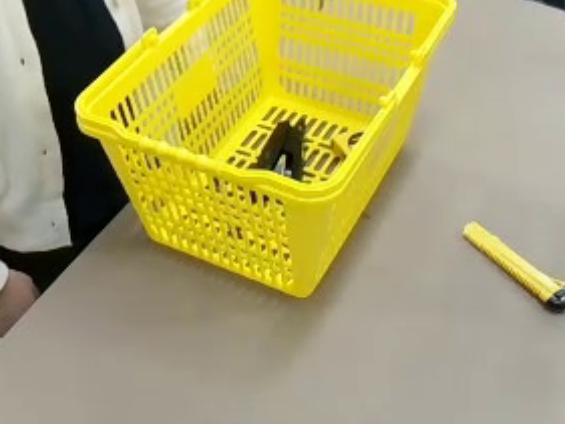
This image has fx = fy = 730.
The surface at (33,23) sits 27 inches from the camera.
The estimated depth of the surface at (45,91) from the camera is 29 inches.
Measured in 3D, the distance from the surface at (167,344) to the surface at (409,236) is 11 inches.
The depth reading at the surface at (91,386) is 25 inches.
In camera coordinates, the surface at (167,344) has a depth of 27 inches.
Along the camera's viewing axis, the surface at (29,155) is 29 inches out.
